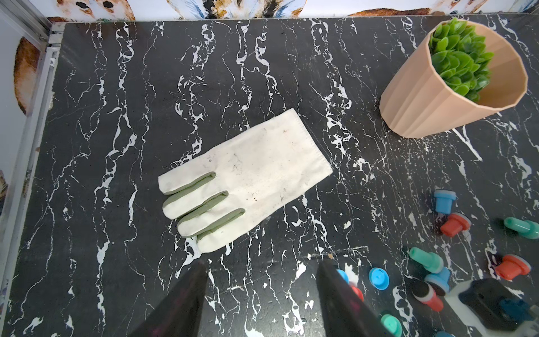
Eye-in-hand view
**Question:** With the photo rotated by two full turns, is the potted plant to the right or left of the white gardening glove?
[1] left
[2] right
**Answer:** [2] right

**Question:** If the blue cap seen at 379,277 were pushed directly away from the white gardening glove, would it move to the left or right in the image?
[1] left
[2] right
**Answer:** [2] right

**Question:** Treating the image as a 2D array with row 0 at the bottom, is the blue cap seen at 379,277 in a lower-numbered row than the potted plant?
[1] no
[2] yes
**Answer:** [2] yes

